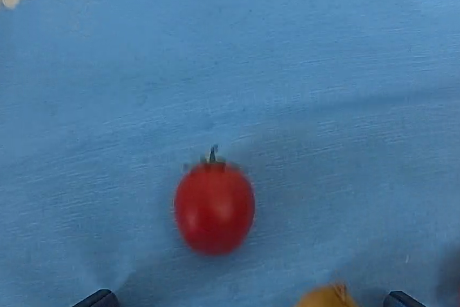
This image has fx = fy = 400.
- How wide must the gripper open to fit around the red tomato located at (212, 205)?
(a) 1.6 cm (b) 3.0 cm (c) 0.5 cm (d) 0.9 cm
- b
- Let me know the depth of the blue cloth located at (39, 59).
(a) 54.7 cm (b) 17.3 cm (c) 30.7 cm
- b
